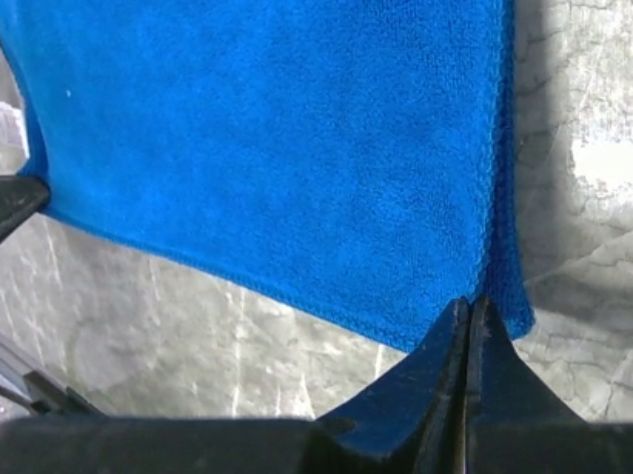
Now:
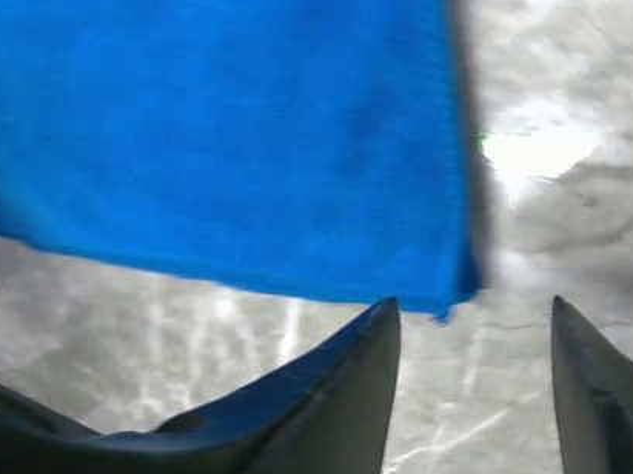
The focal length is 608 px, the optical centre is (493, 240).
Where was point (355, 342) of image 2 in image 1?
on the gripper
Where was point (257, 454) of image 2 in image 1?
on the gripper
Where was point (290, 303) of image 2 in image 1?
hidden
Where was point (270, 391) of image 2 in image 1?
on the gripper
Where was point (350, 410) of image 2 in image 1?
on the gripper
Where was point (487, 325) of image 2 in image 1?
out of view
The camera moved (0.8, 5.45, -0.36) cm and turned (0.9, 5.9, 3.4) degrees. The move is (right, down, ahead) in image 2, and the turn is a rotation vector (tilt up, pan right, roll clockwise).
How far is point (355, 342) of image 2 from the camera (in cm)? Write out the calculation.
Same point in image 1: it moves with the camera, so can't triangulate
Depth ≈ 11.1 cm
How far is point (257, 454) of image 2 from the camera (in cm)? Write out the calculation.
Same point in image 1: it moves with the camera, so can't triangulate
Depth ≈ 6.3 cm
